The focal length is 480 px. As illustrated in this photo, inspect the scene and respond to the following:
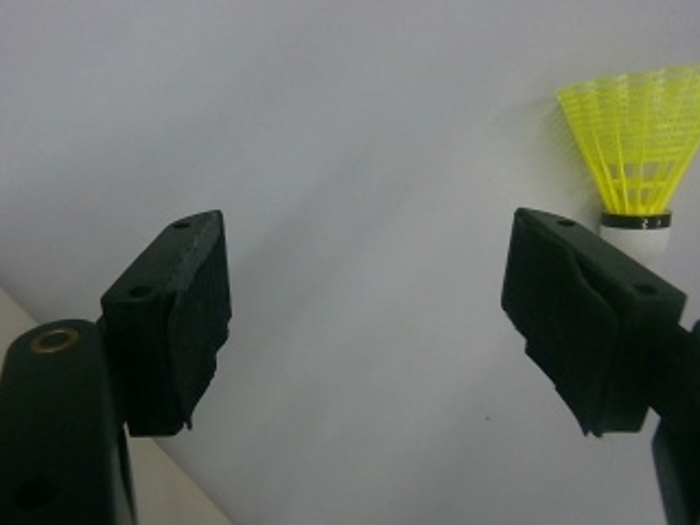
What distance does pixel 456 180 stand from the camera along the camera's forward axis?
8.84 inches

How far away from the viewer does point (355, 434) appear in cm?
20.9

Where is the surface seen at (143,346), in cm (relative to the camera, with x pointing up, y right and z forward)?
(-1.3, -3.3, 7.4)

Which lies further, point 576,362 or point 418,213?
point 418,213

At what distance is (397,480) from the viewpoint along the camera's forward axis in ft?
0.69

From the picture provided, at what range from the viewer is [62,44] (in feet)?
0.69

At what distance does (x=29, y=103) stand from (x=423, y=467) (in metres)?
0.24

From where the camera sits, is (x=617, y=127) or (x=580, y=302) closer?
(x=580, y=302)

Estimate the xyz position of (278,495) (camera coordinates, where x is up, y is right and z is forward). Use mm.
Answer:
(-101, -31, 204)

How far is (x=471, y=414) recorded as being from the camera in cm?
21.6

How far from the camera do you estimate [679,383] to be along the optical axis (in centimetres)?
7.1

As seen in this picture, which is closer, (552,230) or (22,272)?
(552,230)

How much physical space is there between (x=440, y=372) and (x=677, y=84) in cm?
14.5

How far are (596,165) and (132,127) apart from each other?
0.676ft

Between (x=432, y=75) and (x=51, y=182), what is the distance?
181 mm

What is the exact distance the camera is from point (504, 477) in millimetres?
215

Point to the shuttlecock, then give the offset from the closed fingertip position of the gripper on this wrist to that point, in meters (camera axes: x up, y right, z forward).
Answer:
(650, 149), offset (0.040, 0.118, 0.083)

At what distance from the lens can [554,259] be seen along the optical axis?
0.09 metres
